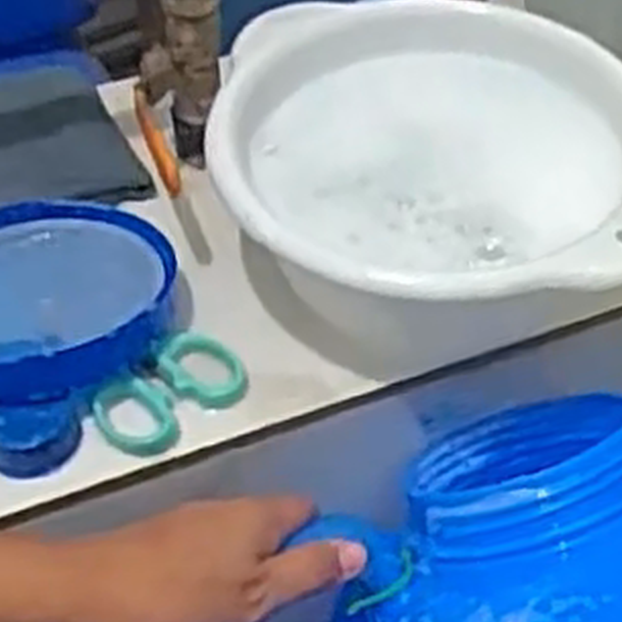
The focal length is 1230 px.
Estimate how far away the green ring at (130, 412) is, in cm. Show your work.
Endpoints: (91, 417), (179, 417)
True size ≈ 3.8 cm
Size in the image = 179 − 91 = 88 px
Distance from the camera = focal length × true size ÷ size in the image = 1230 × 3.8 ÷ 88 = 53.1 cm
